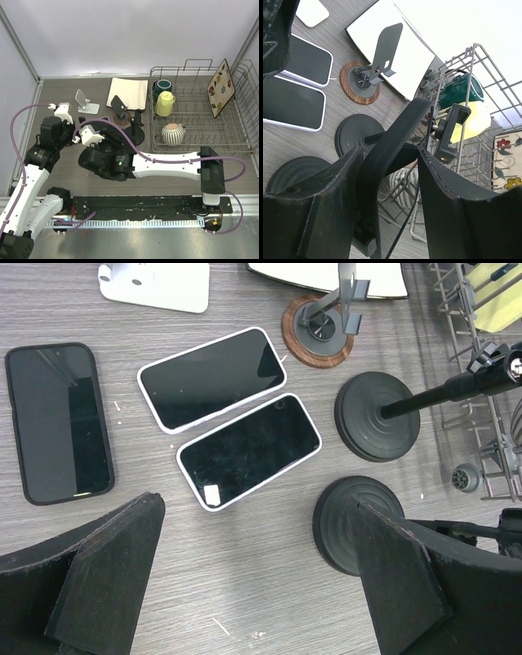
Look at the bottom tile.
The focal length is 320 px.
**Okay, and how long is the black phone at column 59, row 422?**
15.1 cm

**Looking at this photo, what's the depth of the wooden-based stand at column 318, row 332?**
37.6 cm

**Depth reading at the black phone at column 59, row 422?**
29.7 cm

